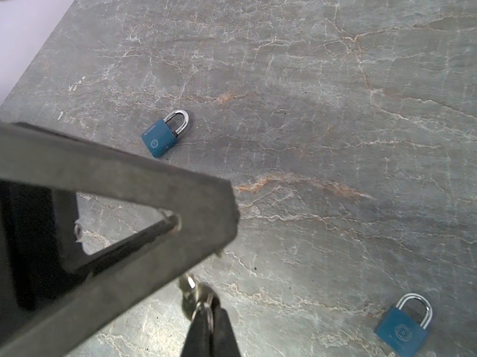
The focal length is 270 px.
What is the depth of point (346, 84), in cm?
27.7
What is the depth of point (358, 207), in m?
0.236
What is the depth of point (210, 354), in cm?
7.4
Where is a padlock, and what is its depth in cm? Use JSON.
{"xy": [403, 334], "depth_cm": 19.0}
